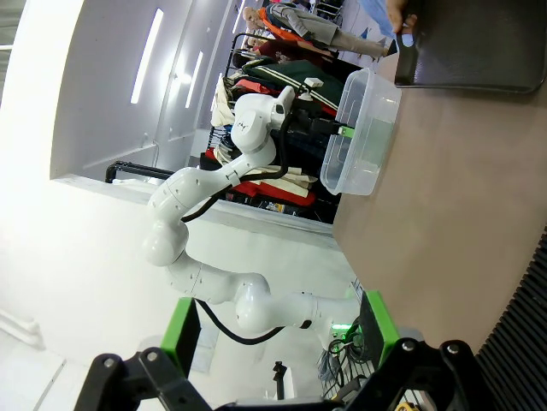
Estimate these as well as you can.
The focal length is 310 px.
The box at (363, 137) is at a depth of 2 ft.
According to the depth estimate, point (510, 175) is 1 ft from the camera.
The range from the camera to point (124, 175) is 8 ft.
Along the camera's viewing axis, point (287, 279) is 7 ft out.
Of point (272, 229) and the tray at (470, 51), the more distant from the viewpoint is point (272, 229).
